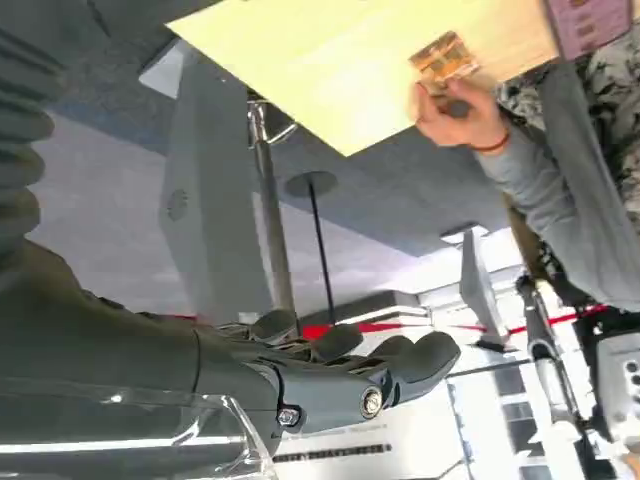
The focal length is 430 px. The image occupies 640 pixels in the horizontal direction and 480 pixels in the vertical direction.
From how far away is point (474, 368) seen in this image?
569.0cm

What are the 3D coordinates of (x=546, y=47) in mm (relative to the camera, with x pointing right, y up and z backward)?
(254, 216, -478)

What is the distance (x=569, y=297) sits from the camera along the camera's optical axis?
157.9cm

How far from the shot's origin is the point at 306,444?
5.598 m

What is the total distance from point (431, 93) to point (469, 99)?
0.045 m

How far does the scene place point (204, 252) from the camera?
1081 mm

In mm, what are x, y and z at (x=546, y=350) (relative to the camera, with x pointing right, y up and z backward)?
(879, -430, -1651)

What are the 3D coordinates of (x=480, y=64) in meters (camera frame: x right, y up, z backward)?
(0.183, 0.200, -0.488)

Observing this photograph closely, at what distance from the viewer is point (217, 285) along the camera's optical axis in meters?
1.058

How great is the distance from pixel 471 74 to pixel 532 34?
0.072 meters

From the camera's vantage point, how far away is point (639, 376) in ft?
4.499

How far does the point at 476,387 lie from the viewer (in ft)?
18.549

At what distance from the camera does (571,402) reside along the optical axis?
1.588 m

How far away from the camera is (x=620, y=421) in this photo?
139.6 cm

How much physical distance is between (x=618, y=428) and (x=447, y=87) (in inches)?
57.85
